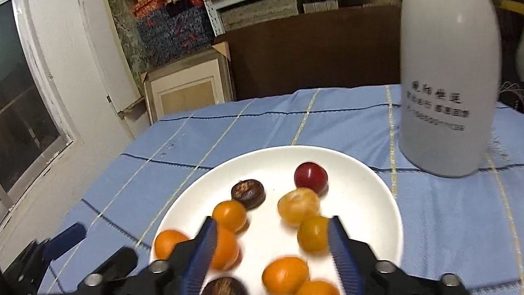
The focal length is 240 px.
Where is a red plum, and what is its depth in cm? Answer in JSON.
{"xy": [310, 176], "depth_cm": 25.3}
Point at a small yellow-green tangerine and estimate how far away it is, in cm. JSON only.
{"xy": [313, 234], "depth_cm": 19.6}
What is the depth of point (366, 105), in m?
0.409
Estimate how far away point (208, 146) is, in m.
0.444
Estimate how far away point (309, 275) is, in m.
0.197
